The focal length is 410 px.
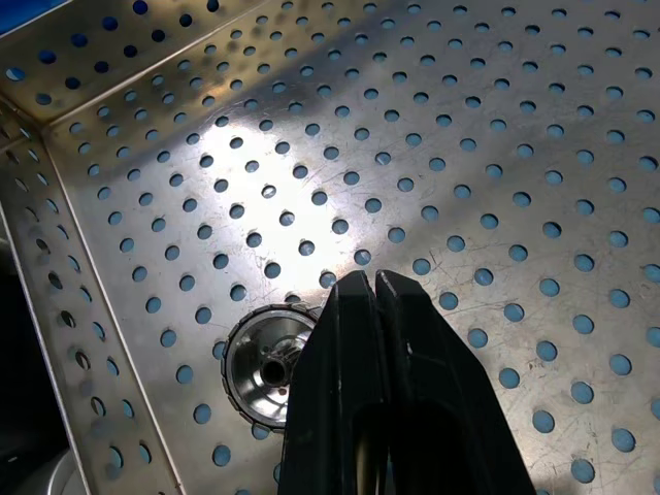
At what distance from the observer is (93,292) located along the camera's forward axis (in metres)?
0.16

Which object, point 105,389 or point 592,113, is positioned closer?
point 105,389

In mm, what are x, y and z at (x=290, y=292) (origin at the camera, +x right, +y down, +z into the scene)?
(-14, 16, 156)

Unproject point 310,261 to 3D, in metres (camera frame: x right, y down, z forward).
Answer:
(-0.007, 0.005, 0.159)

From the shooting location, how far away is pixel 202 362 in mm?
151

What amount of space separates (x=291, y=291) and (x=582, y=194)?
0.12 meters

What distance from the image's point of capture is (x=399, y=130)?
0.569ft

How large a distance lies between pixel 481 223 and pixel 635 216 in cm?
5.4

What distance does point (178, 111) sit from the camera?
0.19m

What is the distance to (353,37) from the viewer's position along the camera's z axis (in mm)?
193

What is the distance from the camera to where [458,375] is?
2.41 inches

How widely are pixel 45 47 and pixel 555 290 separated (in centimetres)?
22.7

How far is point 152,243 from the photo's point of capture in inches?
6.70

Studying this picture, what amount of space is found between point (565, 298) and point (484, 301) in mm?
27

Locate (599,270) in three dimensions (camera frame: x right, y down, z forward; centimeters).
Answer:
(9.5, 0.7, 14.2)

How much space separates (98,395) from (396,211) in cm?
12.4

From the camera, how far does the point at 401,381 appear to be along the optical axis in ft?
0.20

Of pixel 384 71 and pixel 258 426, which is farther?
pixel 384 71

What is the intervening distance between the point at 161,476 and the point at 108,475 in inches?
0.75

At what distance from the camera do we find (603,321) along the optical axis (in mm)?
136

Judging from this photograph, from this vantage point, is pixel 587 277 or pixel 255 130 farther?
pixel 255 130
